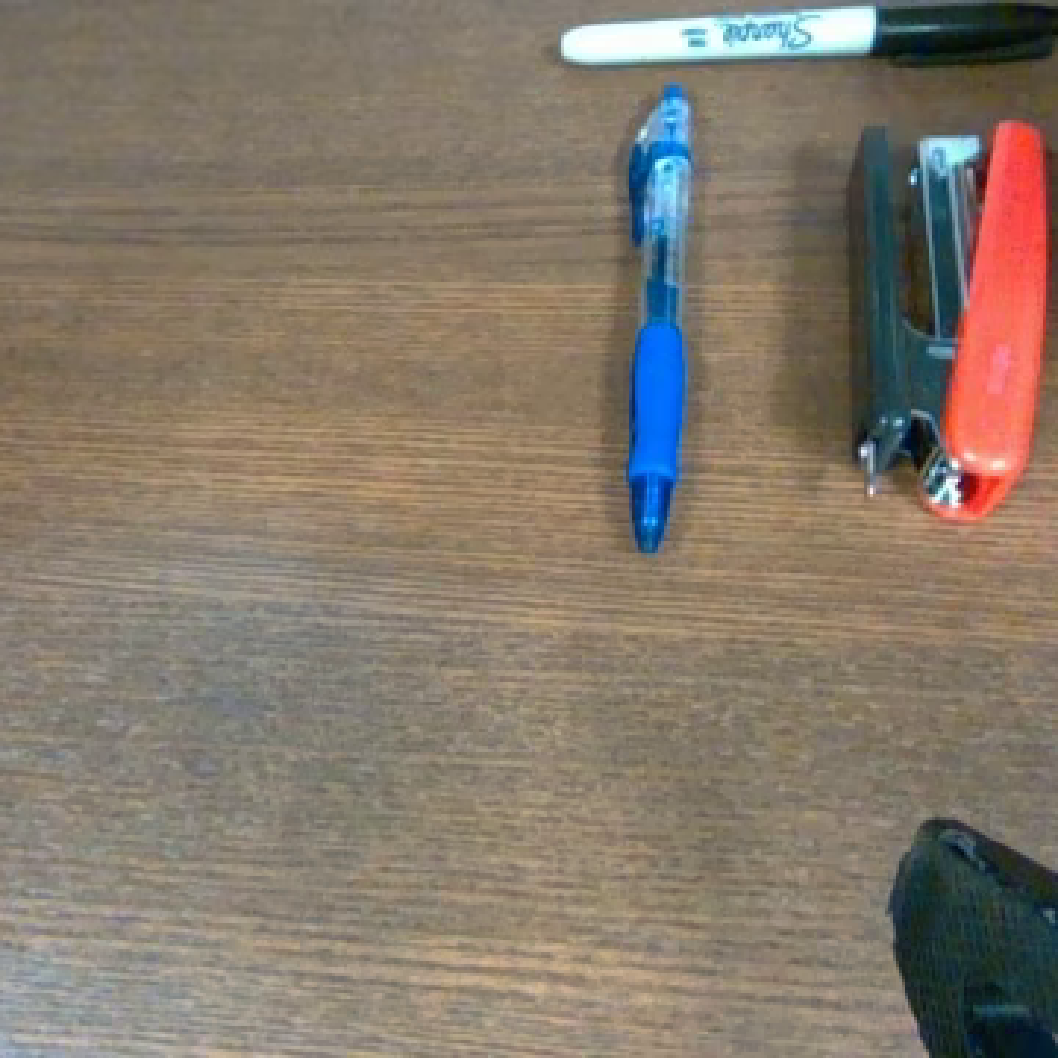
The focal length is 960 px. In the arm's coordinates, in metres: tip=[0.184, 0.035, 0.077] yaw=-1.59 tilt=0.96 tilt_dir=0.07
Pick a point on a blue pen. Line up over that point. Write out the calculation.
Blue pen: at (659, 157)
Going straight down, the gripper lands at: (498, 950)
Gap right in the picture ≈ 0.046 m
Gap up in the picture ≈ 0.191 m
Picture right, in the arm's axes = (cos(yaw), sin(yaw)) = (cos(-1.59), sin(-1.59)) = (-0.019, -1.000)
Picture up, in the arm's axes = (-sin(yaw), cos(yaw)) = (1.000, -0.019)
Move = gap right · picture right + gap up · picture up = 0.046 · (-0.019, -1.000) + 0.191 · (1.000, -0.019) = (0.190, -0.050) m
Goal = tip + move = (0.184, 0.035) + (0.190, -0.050) = (0.374, -0.015) m
Length of the move = √(0.190² + (-0.050)²) = 0.196 m
Already lined up (within 0.02 m)? 0.196 ≥ 0.02, so no
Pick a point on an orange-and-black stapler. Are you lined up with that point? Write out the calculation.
Orange-and-black stapler: at (953, 298)
Going straight down, the gripper lands at: (498, 950)
Gap right in the picture ≈ 0.104 m
Gap up in the picture ≈ 0.128 m
Picture right, in the arm's axes = (cos(yaw), sin(yaw)) = (cos(-1.59), sin(-1.59)) = (-0.019, -1.000)
Picture up, in the arm's axes = (-sin(yaw), cos(yaw)) = (1.000, -0.019)
Move = gap right · picture right + gap up · picture up = 0.104 · (-0.019, -1.000) + 0.128 · (1.000, -0.019) = (0.126, -0.106) m
Goal = tip + move = (0.184, 0.035) + (0.126, -0.106) = (0.310, -0.071) m
Length of the move = √(0.126² + (-0.106)²) = 0.165 m
Lined up (within 0.02 m)? 0.165 ≥ 0.02, so no
